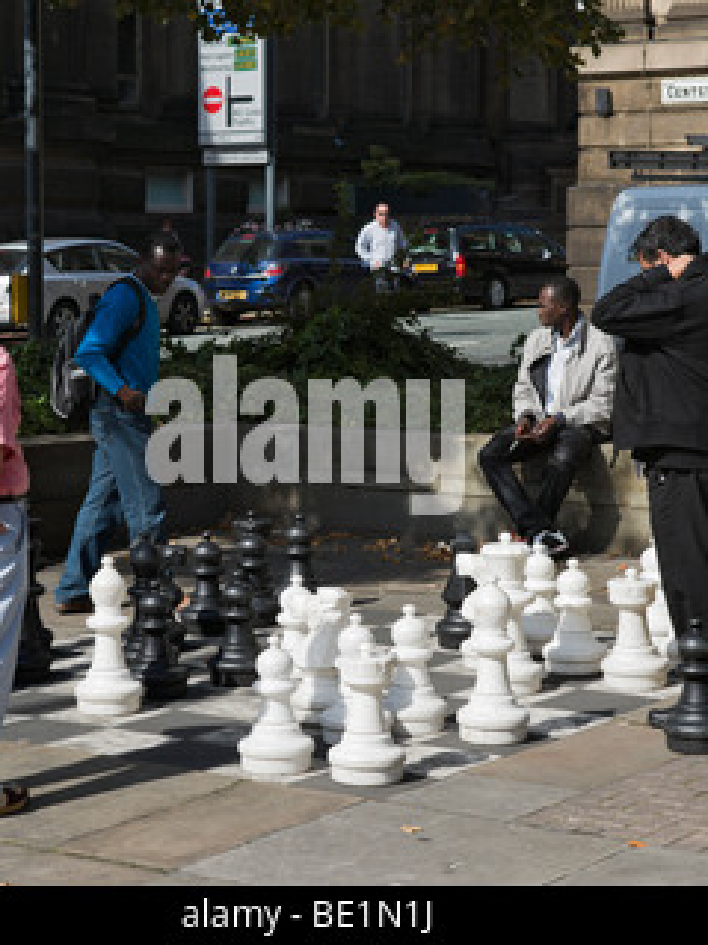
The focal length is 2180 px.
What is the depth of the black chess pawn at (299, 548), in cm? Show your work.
Opposite edges: (300, 514), (309, 589)
Actual size ≈ 37.9 cm
Size in pixels = √((309 − 300)² + (589 − 514)²) = 76 px
Depth = focal length × actual size ÷ size in pixels = 2180 × 37.9 ÷ 76 = 1087.1 cm
